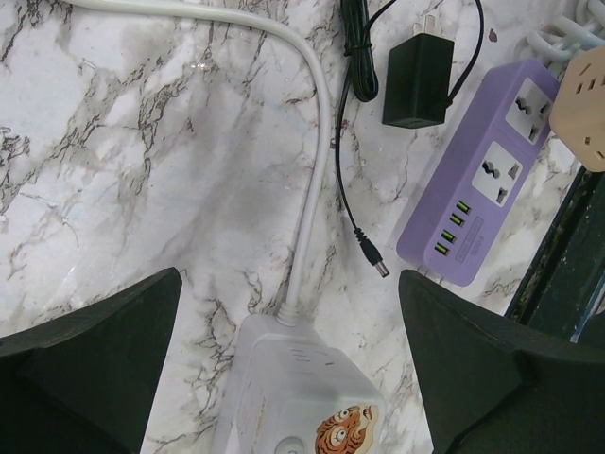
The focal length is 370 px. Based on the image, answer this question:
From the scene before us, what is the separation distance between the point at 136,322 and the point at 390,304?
198 mm

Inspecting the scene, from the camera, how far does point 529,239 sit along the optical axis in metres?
0.309

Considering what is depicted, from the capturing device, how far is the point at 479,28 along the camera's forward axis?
264mm

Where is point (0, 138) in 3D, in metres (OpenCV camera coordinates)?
(-0.151, -0.046, 0.181)

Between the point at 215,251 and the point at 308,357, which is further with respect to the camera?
the point at 215,251

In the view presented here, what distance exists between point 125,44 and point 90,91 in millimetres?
30

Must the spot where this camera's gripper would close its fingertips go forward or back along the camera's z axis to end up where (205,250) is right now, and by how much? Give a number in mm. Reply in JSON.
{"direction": "forward", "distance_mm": 72}

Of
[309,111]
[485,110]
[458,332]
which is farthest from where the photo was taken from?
[485,110]

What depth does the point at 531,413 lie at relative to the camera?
6.5cm

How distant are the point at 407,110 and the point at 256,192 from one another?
0.103 metres

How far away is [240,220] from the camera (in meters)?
0.226

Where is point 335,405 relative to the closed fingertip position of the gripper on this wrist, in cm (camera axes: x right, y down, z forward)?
(1.9, 5.6, 1.0)

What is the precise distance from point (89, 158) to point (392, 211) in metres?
0.189

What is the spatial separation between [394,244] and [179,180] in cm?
15.1

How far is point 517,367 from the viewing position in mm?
68

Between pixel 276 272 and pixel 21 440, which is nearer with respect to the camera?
pixel 21 440

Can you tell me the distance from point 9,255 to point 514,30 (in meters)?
0.359

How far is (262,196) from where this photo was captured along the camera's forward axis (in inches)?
8.99

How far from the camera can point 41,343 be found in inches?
3.01

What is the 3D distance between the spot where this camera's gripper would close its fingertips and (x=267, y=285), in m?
0.092

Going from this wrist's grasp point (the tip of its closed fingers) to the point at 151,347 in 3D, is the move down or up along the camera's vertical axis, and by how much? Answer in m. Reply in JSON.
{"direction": "down", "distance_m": 0.020}

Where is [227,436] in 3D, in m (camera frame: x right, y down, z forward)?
(-0.045, 0.119, 0.213)

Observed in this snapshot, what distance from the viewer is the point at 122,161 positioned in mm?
200

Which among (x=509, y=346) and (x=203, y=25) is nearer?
(x=509, y=346)

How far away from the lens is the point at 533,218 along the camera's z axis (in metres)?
0.307

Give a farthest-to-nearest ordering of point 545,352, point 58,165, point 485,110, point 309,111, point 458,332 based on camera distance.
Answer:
point 485,110
point 309,111
point 58,165
point 458,332
point 545,352

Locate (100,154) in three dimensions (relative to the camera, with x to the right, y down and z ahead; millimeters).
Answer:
(-109, -41, 196)
